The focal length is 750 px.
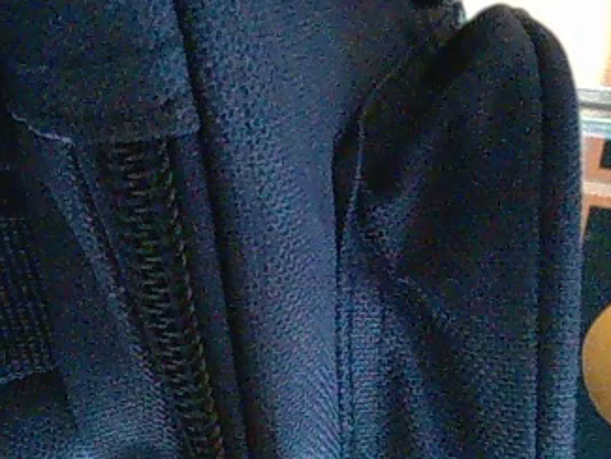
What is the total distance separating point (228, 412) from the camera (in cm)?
8.8

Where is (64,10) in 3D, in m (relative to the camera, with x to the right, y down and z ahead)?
(-0.024, -0.021, 0.072)

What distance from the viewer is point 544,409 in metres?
0.12

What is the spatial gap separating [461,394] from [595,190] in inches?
31.54

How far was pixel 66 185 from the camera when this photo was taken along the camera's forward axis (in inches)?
3.11

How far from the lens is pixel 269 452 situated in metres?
0.09

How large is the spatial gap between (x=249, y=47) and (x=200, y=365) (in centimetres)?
3.6

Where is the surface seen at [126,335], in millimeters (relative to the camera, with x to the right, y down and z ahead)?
(-22, 13, 88)

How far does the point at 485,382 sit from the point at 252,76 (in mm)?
65

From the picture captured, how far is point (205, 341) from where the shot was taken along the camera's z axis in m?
0.09

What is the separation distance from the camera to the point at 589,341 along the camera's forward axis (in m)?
0.83

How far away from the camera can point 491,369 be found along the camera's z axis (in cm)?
11.8

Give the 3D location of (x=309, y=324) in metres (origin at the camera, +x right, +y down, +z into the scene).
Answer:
(0.000, 0.012, 0.093)

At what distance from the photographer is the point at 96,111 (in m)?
0.07

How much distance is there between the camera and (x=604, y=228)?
850 millimetres

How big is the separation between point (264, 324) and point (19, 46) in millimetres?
40

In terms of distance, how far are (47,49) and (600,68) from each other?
2.676 ft
